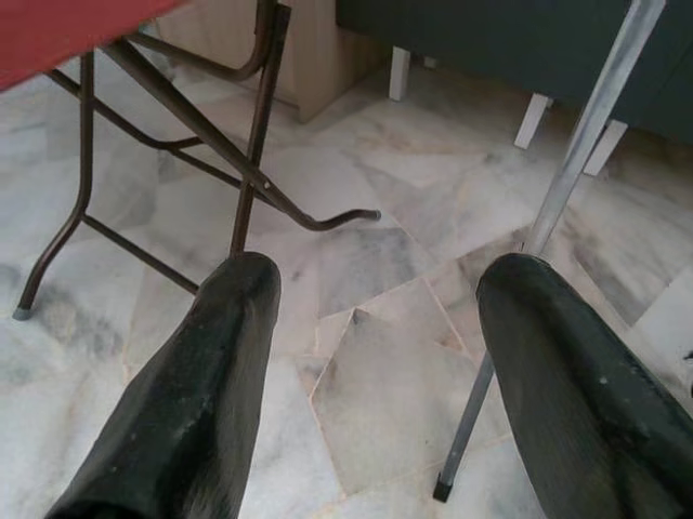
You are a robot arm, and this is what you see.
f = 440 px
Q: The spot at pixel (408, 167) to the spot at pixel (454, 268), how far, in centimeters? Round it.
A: 32 cm
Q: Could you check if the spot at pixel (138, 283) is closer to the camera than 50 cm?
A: no
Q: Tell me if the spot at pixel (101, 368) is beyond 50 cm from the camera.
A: yes
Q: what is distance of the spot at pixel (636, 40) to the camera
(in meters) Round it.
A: 0.29 m
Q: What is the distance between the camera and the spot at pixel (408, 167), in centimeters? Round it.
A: 110 cm
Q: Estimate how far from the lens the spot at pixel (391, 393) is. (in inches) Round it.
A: 30 in
